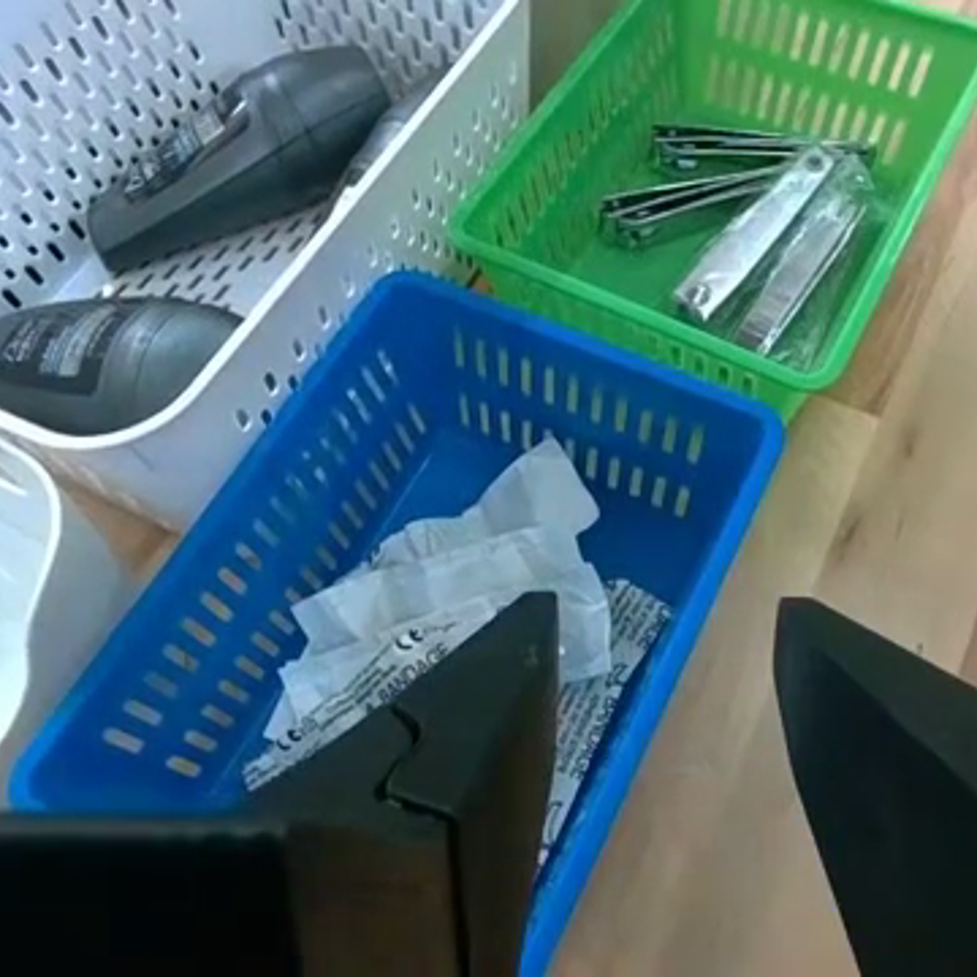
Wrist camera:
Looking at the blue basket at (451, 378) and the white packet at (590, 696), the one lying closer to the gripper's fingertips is the white packet.
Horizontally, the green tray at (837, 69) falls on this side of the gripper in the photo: right
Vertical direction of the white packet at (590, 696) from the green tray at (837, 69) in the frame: down
